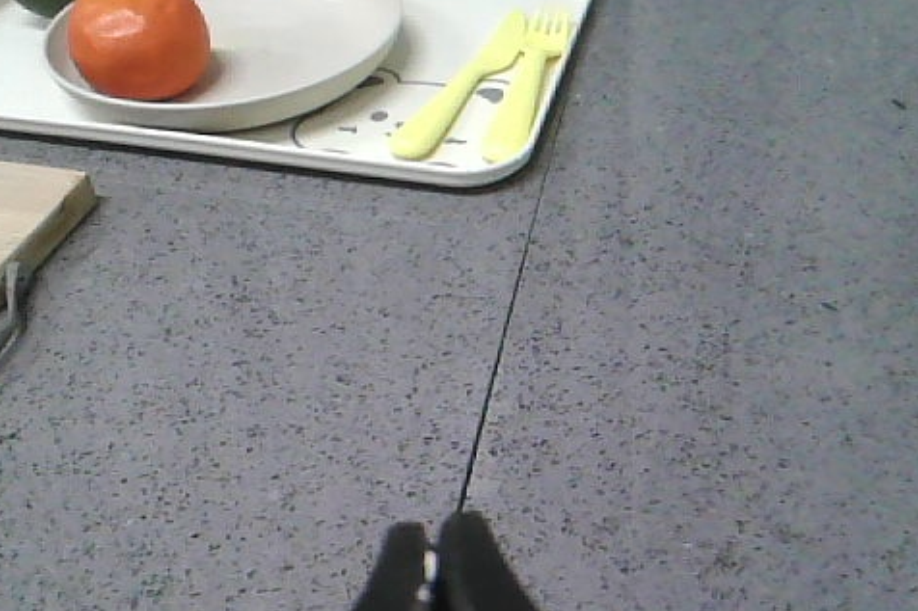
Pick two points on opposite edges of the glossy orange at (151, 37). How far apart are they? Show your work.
True size ≈ 7.0 cm
Endpoints: (66, 37), (209, 37)
Size in pixels = 209 - 66 = 143 px
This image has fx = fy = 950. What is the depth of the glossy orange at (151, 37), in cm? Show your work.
Depth = focal length · true size / size in pixels = 950 · 7.0 / 143 = 46.5 cm
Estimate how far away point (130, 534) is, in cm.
31.1
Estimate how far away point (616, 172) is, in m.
0.456
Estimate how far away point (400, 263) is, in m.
0.411
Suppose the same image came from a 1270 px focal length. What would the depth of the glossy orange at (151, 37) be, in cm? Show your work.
Depth = focal length · true size / size in pixels = 1270 · 7.0 / 143 = 62.2 cm
